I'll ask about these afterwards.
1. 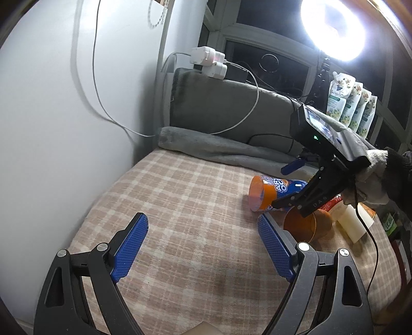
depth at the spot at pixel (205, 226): 8.9in.
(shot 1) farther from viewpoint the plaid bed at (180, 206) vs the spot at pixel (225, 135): The spot at pixel (225, 135).
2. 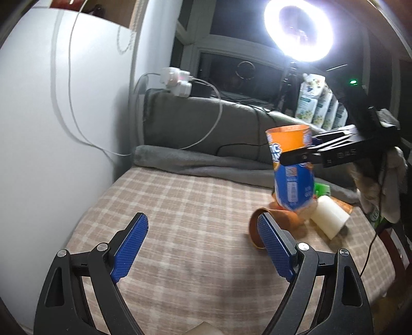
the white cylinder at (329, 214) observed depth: 10.2in.
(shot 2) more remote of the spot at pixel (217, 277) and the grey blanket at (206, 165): The grey blanket at (206, 165).
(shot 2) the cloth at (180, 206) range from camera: 12.3in.
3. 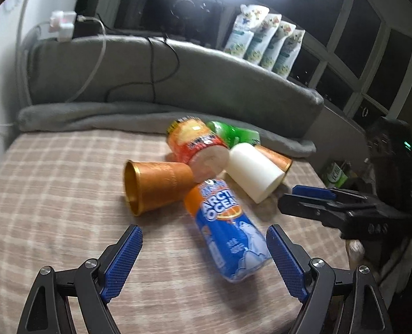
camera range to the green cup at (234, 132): 14.2in.
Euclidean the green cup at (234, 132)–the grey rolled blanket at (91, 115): 12.0in.
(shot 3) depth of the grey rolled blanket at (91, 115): 12.3in.
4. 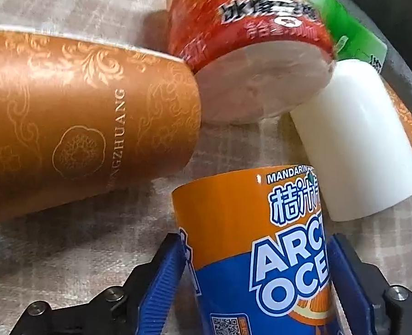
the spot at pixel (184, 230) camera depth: 4.0in.
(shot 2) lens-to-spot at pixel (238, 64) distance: 36.8in.
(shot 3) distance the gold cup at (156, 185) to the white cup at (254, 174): 6.2in.
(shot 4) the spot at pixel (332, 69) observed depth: 4.8in.
